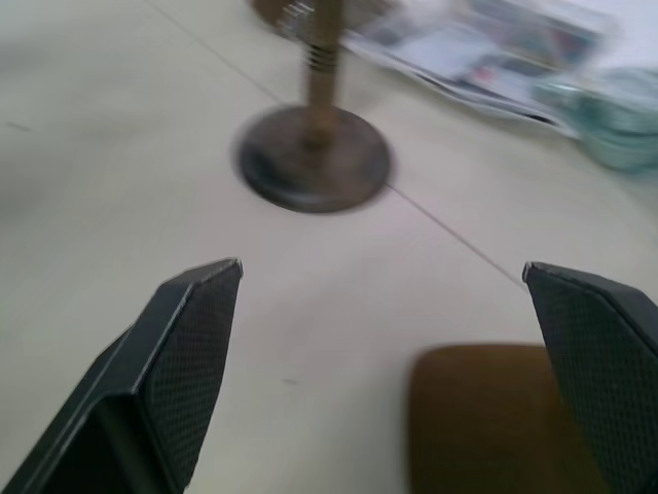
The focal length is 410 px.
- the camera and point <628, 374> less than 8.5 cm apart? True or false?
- true
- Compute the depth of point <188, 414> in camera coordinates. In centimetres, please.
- Maybe 6.9 cm.
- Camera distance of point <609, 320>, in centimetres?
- 6.9 cm from the camera.
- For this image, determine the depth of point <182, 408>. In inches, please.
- Its depth is about 2.6 in.
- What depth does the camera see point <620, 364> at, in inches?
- Depth: 2.6 in.
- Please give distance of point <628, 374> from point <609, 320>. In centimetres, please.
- Around 0.9 cm.
